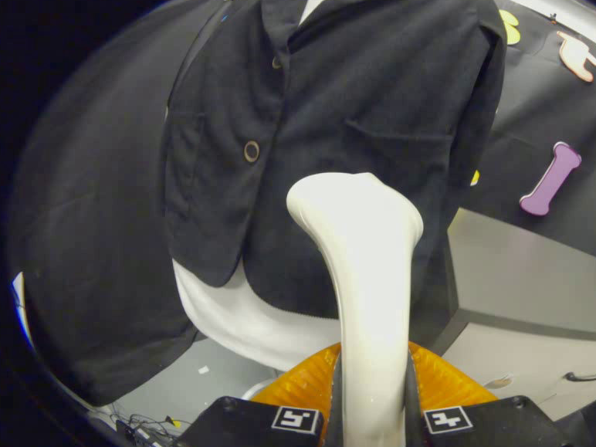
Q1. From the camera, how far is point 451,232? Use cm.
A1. 27.7 centimetres

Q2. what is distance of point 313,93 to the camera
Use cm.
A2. 21.6 centimetres

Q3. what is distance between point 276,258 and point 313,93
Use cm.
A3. 19.7 centimetres

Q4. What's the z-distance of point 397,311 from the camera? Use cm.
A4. 10.9 centimetres

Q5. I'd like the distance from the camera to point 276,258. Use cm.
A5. 26.6 centimetres

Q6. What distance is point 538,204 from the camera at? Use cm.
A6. 50.3 centimetres

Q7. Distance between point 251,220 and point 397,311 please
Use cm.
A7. 19.3 centimetres

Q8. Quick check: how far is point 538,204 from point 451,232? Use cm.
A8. 59.0 centimetres

